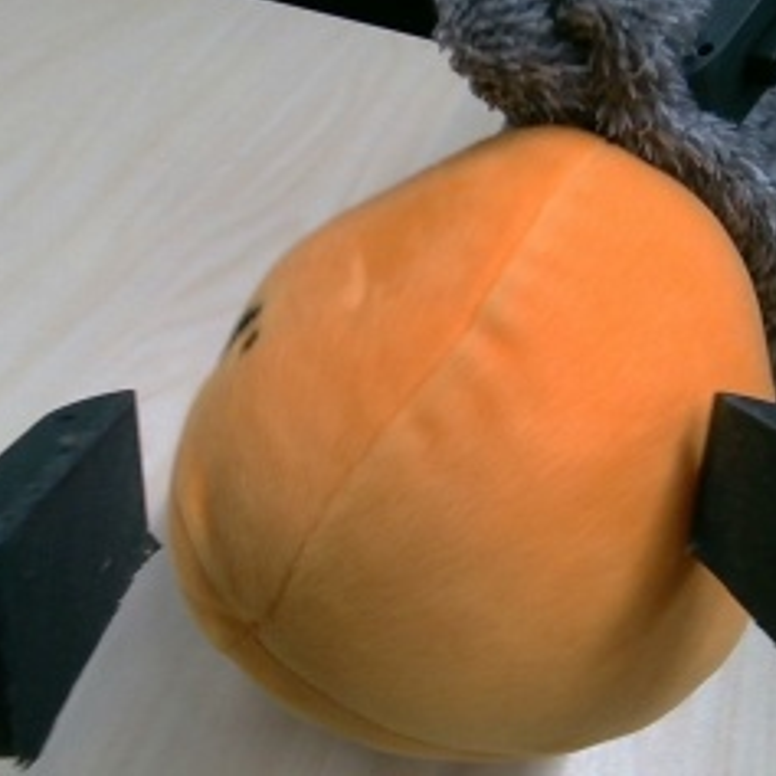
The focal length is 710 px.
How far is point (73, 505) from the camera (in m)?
0.076
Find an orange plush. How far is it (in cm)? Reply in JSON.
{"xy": [440, 574], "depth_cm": 9.7}
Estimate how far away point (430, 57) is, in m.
0.425
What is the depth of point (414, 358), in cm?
10.3
